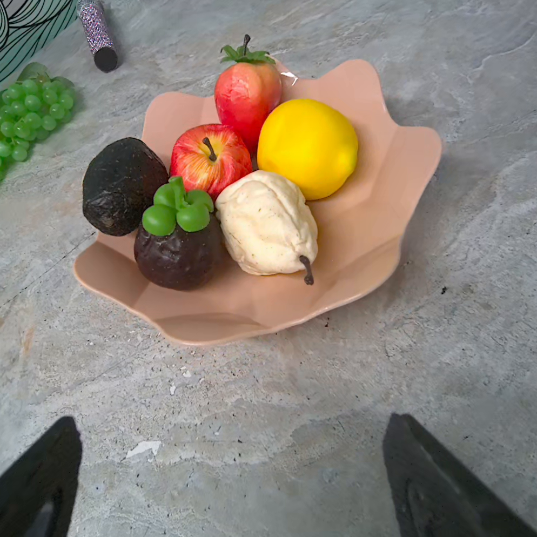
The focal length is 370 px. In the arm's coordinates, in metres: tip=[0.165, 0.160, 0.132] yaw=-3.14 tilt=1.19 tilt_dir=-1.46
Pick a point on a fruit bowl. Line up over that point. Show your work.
Fruit bowl: at (240, 307)
Going straight down, the gripper lands at: (291, 497)
Error right in the picture ≈ -0.018 m
Error up in the picture ≈ 0.092 m
Picture right, in the arm's axes = (cos(yaw), sin(yaw)) = (cos(-3.14), sin(-3.14)) = (-1.000, -0.002)
Picture up, in the arm's axes = (-sin(yaw), cos(yaw)) = (0.002, -1.000)
Move = error right * picture right + error up * picture up = -0.018 * (-1.000, -0.002) + 0.092 * (0.002, -1.000) = (0.018, -0.092) m
New position = tip + move = (0.165, 0.160) + (0.018, -0.092) = (0.183, 0.068) m
Length of the move = sqrt(0.018^2 + (-0.092)^2) = 0.094 m
Already lined up (within 0.02 m)? 0.094 >= 0.02, so no
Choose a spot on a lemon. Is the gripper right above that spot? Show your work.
Lemon: at (308, 138)
Going straight down, the gripper lands at: (291, 497)
Error right in the picture ≈ 0.042 m
Error up in the picture ≈ 0.179 m
Picture right, in the arm's axes = (cos(yaw), sin(yaw)) = (cos(-3.14), sin(-3.14)) = (-1.000, -0.002)
Picture up, in the arm's axes = (-sin(yaw), cos(yaw)) = (0.002, -1.000)
Move = error right * picture right + error up * picture up = 0.042 * (-1.000, -0.002) + 0.179 * (0.002, -1.000) = (-0.042, -0.179) m
New position = tip + move = (0.165, 0.160) + (-0.042, -0.179) = (0.123, -0.019) m
Length of the move = sqrt((-0.042)^2 + (-0.179)^2) = 0.184 m
Lined up (within 0.02 m)? 0.184 >= 0.02, so no
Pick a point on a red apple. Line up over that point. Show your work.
Red apple: at (211, 160)
Going straight down, the gripper lands at: (291, 497)
Error right in the picture ≈ -0.027 m
Error up in the picture ≈ 0.179 m
Picture right, in the arm's axes = (cos(yaw), sin(yaw)) = (cos(-3.14), sin(-3.14)) = (-1.000, -0.002)
Picture up, in the arm's axes = (-sin(yaw), cos(yaw)) = (0.002, -1.000)
Move = error right * picture right + error up * picture up = -0.027 * (-1.000, -0.002) + 0.179 * (0.002, -1.000) = (0.027, -0.179) m
New position = tip + move = (0.165, 0.160) + (0.027, -0.179) = (0.192, -0.019) m
Length of the move = sqrt(0.027^2 + (-0.179)^2) = 0.181 m
Already lined up (within 0.02 m)? 0.181 >= 0.02, so no
